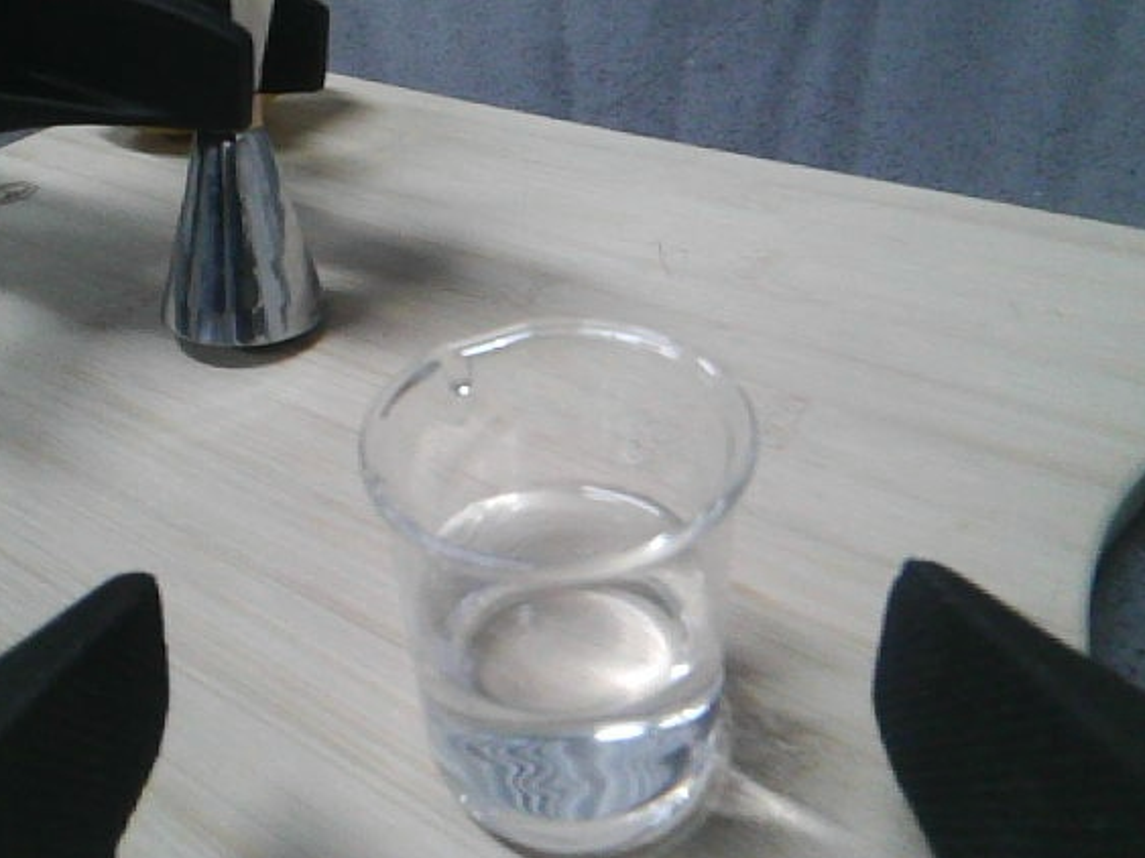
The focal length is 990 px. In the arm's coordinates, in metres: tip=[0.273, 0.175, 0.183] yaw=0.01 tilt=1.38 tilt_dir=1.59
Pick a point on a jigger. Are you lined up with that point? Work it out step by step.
Jigger: pixel (240, 277)
Spot straight below the gripper: (561, 848)
Gap right in the picture ≈ -0.069 m
Gap up in the picture ≈ 0.131 m
Picture right, in the arm's axes = (cos(yaw), sin(yaw)) = (cos(0.01), sin(0.01)) = (1.000, 0.010)
Picture up, in the arm's axes = (-sin(yaw), cos(yaw)) = (-0.010, 1.000)
Move = gap right × picture right + gap up × picture up = -0.069 × (1.000, 0.010) + 0.131 × (-0.010, 1.000) = (-0.070, 0.130) m
Target = tip + move = (0.273, 0.175) + (-0.070, 0.130) = (0.203, 0.305) m
Length of the move = √((-0.070)² + 0.130²) = 0.148 m
Lined up (within 0.02 m)? 0.148 ≥ 0.02, so no
